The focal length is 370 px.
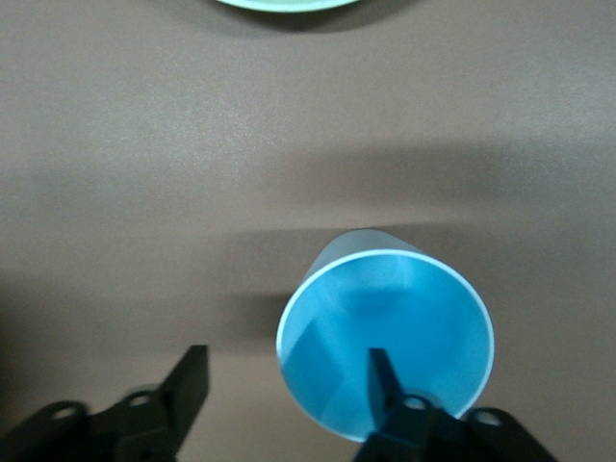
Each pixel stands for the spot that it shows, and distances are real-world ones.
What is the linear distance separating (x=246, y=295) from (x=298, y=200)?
0.210 feet

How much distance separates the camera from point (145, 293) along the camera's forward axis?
22.2cm

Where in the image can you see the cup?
(385, 344)

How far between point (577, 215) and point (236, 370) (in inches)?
8.46

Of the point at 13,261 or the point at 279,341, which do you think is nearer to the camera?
the point at 279,341

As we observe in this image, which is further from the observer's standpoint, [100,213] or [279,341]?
[100,213]

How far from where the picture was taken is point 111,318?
227mm

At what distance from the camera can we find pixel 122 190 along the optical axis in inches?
8.21

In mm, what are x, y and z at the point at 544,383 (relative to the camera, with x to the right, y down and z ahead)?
(140, 89, 223)

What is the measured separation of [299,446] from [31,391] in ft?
0.588

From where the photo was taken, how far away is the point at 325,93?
192 mm

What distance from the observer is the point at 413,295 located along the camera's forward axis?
206mm

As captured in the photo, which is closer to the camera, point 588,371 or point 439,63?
point 439,63

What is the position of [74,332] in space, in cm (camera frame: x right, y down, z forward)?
(-14.8, 6.1, 23.1)

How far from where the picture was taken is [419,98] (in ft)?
0.624

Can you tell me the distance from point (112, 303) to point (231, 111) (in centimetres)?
13.6

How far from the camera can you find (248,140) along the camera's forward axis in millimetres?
199

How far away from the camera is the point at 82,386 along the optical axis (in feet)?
0.785
